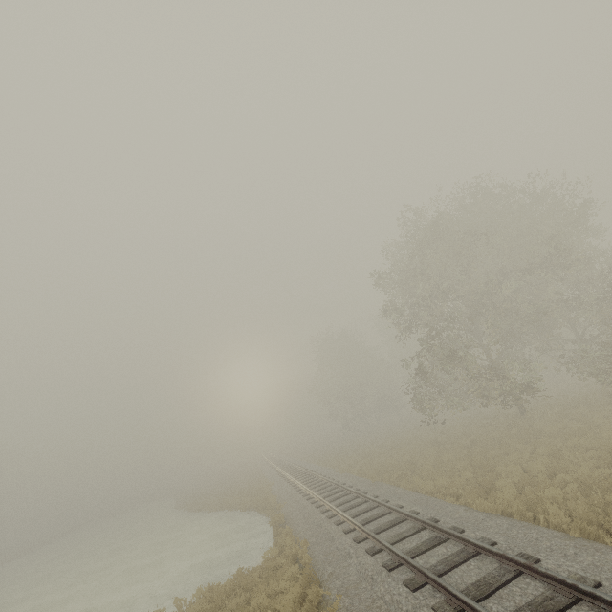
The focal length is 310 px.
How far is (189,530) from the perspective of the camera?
82.4ft

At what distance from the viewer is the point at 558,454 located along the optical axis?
486 inches

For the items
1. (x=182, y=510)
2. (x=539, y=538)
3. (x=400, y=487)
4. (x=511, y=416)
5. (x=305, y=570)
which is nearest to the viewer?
(x=539, y=538)

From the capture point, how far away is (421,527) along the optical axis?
9.64 meters

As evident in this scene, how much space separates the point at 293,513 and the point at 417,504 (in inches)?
312

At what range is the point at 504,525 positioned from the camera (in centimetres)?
861

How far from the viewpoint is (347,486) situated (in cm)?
1770

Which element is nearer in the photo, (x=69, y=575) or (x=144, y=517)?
(x=69, y=575)

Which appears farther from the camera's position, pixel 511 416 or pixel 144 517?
pixel 144 517

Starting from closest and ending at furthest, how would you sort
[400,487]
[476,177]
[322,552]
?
[322,552] < [400,487] < [476,177]

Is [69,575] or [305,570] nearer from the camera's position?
[305,570]

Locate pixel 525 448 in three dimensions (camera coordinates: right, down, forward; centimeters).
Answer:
(1079, 698, 1505)

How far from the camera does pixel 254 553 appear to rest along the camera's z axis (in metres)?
14.8

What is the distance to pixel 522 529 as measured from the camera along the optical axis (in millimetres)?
8133

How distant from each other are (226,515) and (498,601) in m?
24.7

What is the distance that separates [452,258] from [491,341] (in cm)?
621

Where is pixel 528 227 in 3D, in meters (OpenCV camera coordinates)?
(15.48, -5.49, 21.31)

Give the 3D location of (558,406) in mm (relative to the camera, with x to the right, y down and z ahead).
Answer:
(16647, 6640, 20141)

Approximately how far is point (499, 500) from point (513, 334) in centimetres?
1504

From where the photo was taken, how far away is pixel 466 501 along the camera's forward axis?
11547mm
